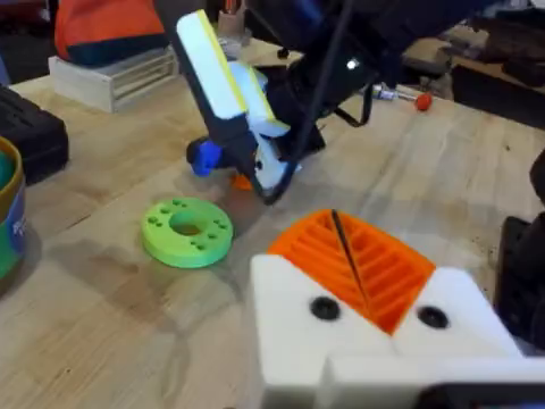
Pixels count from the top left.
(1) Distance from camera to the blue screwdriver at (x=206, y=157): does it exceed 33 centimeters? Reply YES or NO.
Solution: YES.
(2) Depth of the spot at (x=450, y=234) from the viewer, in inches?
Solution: 20.0 inches.
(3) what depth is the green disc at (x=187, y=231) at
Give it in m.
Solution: 0.412 meters.
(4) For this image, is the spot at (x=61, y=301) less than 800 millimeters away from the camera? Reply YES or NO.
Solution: YES.
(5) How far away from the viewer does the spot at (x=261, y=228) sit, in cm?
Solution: 44.6 centimeters.
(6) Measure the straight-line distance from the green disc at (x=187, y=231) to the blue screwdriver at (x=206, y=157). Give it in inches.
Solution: 3.5 inches.
